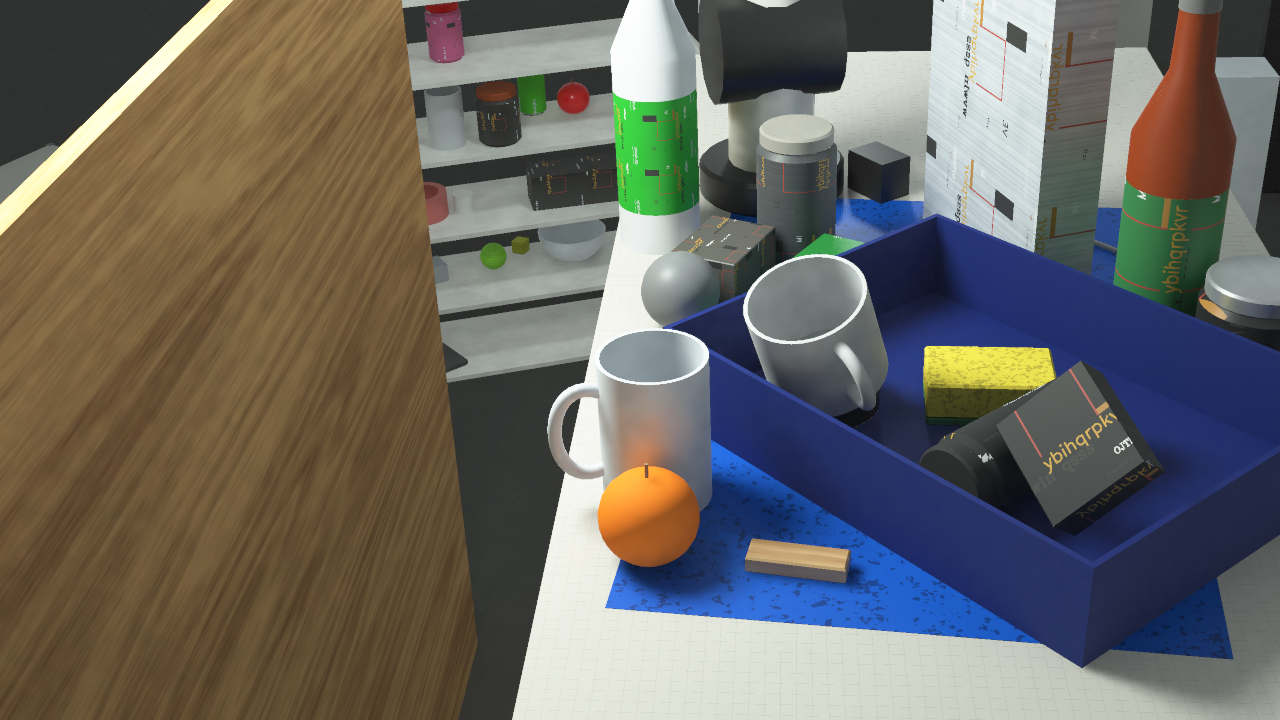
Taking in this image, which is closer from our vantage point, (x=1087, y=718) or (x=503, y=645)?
(x=1087, y=718)

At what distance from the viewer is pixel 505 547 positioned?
270.6cm

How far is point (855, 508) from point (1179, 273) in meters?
0.336

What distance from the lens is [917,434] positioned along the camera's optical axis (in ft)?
3.939

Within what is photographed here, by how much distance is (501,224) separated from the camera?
308.7cm

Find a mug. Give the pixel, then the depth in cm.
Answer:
[812,312], 121.3 cm

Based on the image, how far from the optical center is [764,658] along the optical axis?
0.992m

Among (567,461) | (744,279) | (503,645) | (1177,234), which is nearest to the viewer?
(567,461)

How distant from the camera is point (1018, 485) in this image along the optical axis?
3.544 ft

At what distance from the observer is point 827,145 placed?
4.603 ft

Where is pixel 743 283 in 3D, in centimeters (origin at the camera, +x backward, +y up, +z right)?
(-139.1, 6.6, 9.0)

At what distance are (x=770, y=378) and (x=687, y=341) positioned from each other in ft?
0.271

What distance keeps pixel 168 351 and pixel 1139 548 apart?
728 millimetres

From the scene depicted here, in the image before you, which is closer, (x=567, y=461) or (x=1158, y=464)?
(x=1158, y=464)

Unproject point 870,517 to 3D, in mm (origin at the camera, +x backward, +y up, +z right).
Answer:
(-1088, -107, 156)

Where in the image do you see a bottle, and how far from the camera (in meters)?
[1178, 171], 1.184 meters

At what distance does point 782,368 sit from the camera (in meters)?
1.143

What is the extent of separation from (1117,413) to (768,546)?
24.1cm

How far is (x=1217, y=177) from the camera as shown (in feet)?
3.900
